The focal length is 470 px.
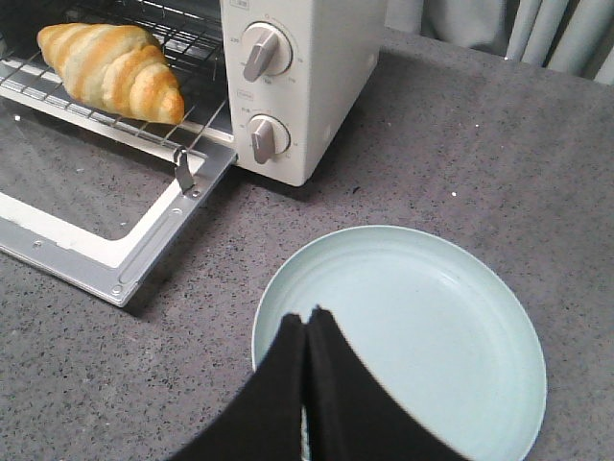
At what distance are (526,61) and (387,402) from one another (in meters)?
0.632

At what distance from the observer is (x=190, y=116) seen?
1.469 ft

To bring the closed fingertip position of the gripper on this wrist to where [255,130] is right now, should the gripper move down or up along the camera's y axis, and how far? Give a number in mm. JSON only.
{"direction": "up", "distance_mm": 102}

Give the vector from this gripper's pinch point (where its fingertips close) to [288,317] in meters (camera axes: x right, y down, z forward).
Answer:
(-0.006, -0.009, -0.006)

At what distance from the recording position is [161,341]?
33.9 centimetres

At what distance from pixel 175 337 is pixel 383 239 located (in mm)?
177

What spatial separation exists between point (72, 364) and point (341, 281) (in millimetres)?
200

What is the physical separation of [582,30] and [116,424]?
0.621 m

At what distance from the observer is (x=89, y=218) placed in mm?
403

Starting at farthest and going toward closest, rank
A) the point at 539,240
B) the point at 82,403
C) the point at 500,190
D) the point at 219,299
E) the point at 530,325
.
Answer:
the point at 500,190 → the point at 539,240 → the point at 219,299 → the point at 530,325 → the point at 82,403

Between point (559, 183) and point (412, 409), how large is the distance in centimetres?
28.2

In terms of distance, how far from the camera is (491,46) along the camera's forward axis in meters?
0.629

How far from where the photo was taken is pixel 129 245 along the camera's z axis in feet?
1.144

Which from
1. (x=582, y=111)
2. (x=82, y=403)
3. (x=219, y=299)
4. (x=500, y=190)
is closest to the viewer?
(x=82, y=403)

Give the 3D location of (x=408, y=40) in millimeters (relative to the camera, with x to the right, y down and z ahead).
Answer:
(126, -232, 613)

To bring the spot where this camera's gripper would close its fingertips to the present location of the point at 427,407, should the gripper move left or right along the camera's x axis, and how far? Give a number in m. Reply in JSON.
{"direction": "right", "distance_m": 0.077}

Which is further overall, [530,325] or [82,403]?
[530,325]

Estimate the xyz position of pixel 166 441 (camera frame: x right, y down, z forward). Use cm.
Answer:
(-9.1, 13.9, 29.9)

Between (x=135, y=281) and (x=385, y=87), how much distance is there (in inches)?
14.16

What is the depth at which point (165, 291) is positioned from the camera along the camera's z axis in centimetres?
36.3

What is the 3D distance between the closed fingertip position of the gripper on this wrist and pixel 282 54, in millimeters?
237

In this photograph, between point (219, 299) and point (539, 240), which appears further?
point (539, 240)

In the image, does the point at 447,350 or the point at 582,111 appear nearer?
the point at 447,350

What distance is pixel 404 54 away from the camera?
593mm

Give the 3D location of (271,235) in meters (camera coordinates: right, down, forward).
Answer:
(-0.034, 0.013, 0.403)

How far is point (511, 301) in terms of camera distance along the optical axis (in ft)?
1.131

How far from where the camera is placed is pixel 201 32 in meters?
0.526
